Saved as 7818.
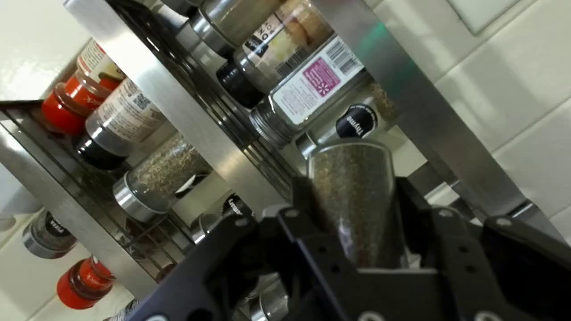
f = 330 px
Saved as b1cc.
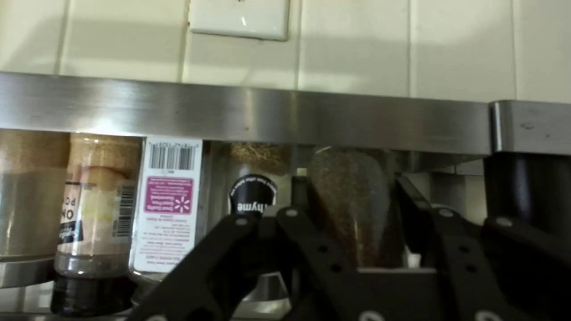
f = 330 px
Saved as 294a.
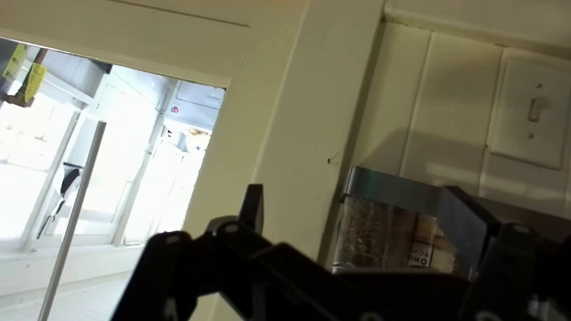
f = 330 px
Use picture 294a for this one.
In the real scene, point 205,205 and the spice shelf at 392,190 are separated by 0.30m, point to point.
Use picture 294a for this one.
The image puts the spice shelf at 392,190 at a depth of 0.27m.
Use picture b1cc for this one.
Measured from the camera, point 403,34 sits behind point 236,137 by 0.10m.
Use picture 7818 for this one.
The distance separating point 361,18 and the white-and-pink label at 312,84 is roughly 0.06m.
